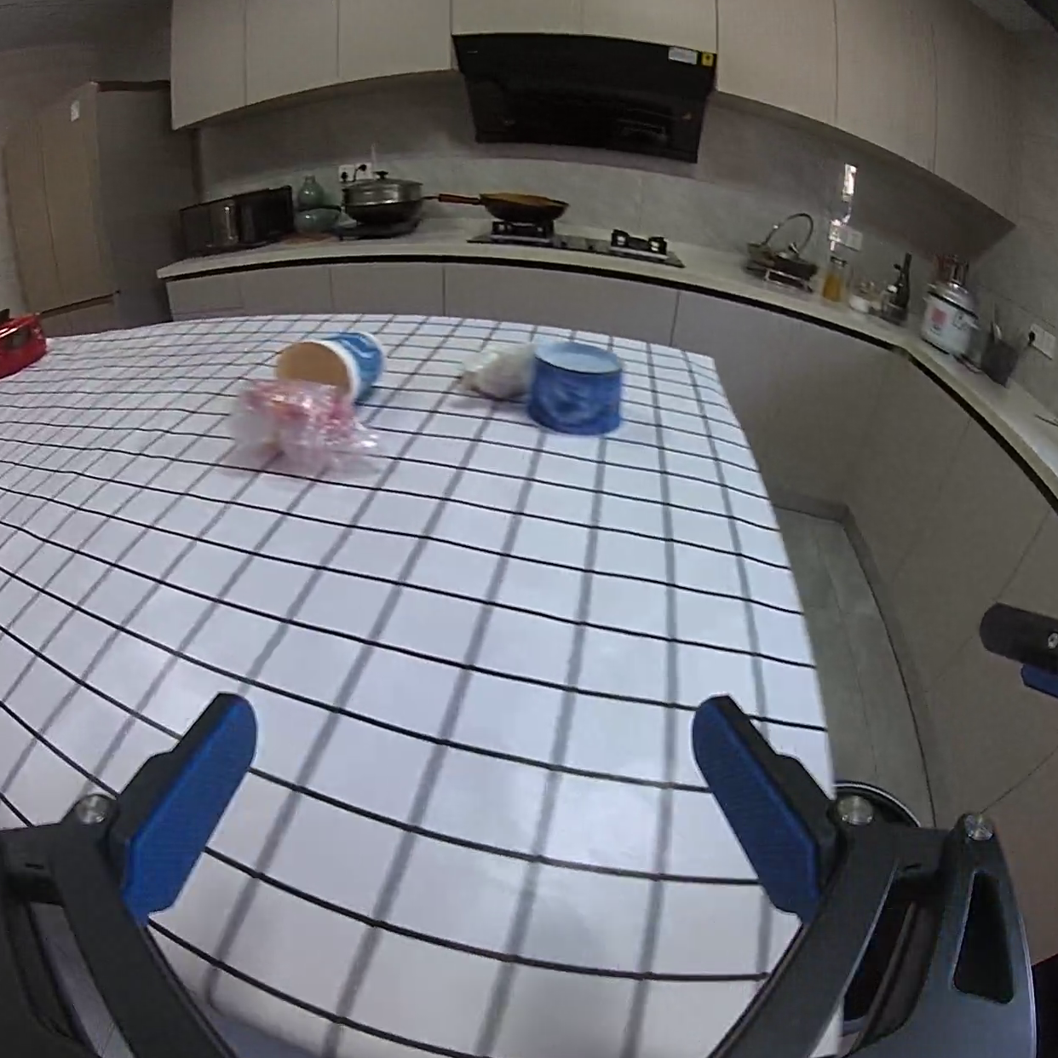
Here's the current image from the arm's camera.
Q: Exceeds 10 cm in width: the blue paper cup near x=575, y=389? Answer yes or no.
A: no
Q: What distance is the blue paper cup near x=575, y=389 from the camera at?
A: Depth: 36.7 cm.
